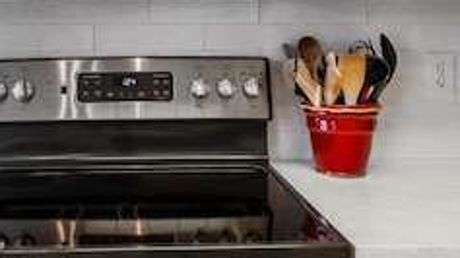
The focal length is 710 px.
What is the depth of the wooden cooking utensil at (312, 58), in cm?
182.3
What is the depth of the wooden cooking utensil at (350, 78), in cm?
167.4
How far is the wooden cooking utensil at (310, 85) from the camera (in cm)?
173.5
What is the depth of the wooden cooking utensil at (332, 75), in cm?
168.7
